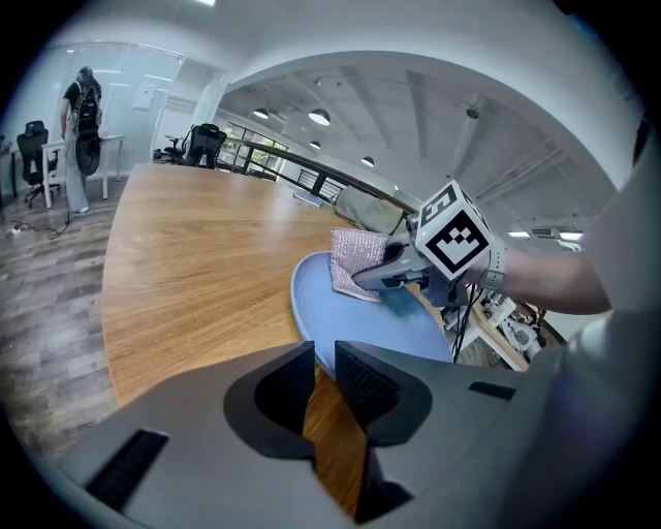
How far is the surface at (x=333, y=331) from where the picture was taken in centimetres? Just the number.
16.3
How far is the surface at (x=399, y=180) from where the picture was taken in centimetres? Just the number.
494.6
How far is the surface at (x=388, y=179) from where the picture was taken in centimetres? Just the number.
512.7
